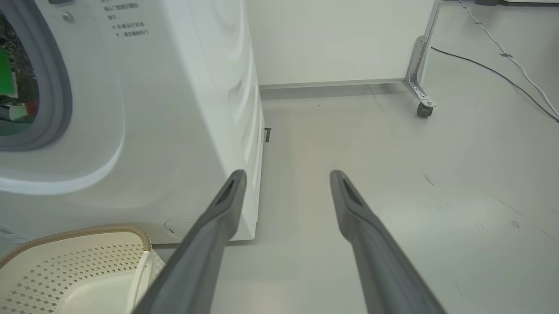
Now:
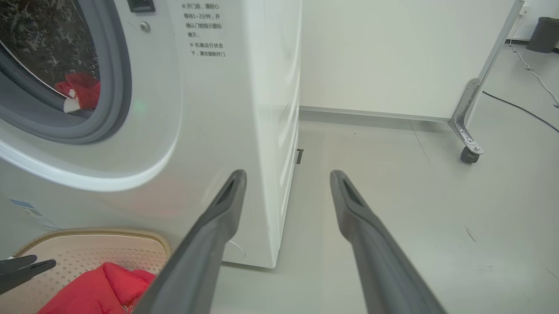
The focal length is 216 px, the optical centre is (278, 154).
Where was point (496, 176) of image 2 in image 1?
[449, 125]
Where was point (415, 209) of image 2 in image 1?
[378, 166]
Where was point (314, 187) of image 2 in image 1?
[285, 161]
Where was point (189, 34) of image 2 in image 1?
[109, 17]
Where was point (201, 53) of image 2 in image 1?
[125, 34]
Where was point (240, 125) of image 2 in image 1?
[182, 102]
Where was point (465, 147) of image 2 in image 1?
[420, 103]
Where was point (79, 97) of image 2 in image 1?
[25, 103]
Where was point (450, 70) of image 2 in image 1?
[397, 31]
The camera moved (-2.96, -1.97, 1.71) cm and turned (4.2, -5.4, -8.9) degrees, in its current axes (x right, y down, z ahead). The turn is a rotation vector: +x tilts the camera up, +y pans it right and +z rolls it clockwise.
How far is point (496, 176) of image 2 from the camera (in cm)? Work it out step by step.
Match in image 1: (449, 125)
Lens distortion: too large to triangulate
Depth by eye ≈ 63.4 cm
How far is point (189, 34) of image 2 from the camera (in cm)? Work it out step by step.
Match in image 1: (109, 17)
Lens distortion: too large to triangulate
Depth by eye ≈ 15.8 cm
